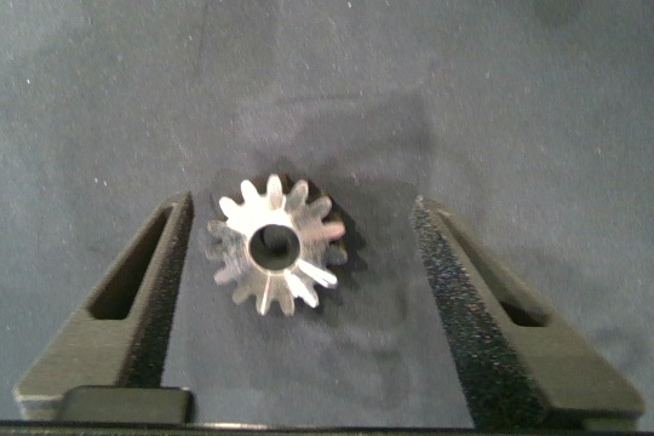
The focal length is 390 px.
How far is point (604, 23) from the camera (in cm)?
12.0
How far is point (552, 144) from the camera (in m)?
0.13
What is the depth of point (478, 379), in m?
0.08
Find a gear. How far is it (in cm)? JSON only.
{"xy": [274, 248], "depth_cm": 12.7}
